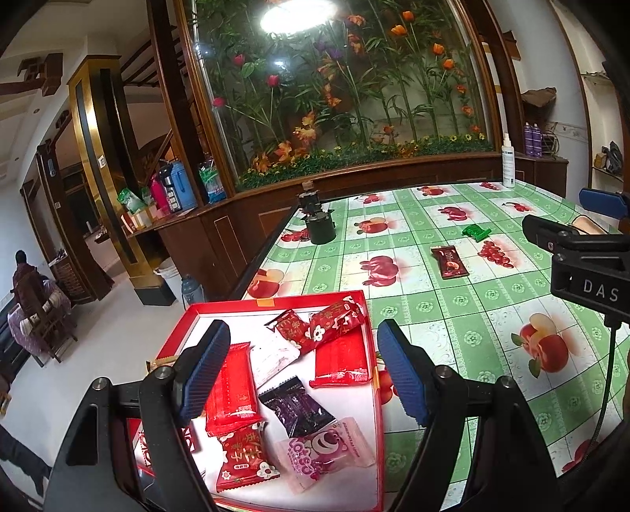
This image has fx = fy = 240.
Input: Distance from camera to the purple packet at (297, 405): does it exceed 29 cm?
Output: no
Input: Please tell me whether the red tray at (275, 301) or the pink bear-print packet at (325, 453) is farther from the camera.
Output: the red tray
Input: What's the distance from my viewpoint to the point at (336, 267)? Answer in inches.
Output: 16.8 in
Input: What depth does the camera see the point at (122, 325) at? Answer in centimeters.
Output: 184.7 cm
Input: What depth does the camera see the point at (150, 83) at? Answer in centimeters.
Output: 274.1 cm
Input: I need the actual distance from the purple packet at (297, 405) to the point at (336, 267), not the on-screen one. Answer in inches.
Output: 10.7 in
